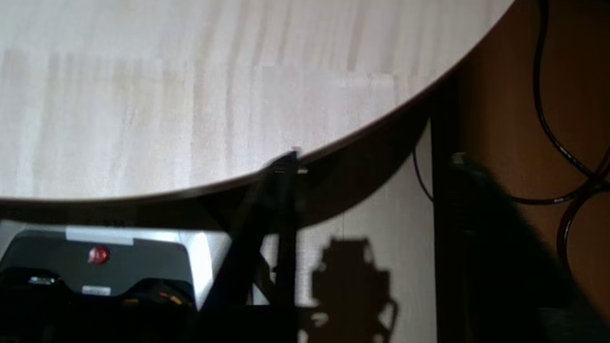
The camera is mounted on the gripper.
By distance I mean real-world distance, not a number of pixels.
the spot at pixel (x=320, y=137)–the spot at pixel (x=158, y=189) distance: 0.09 meters.
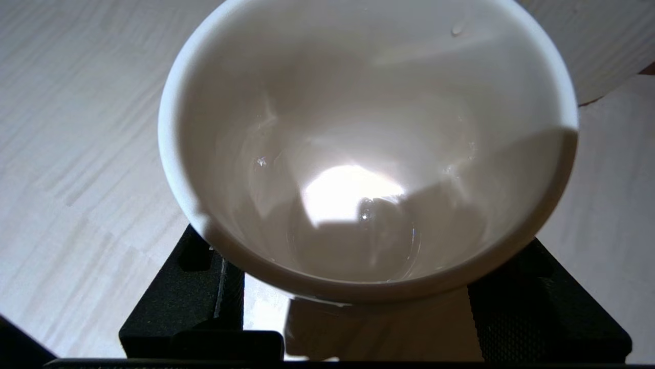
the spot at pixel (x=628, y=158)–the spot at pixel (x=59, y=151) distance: 0.41 meters.
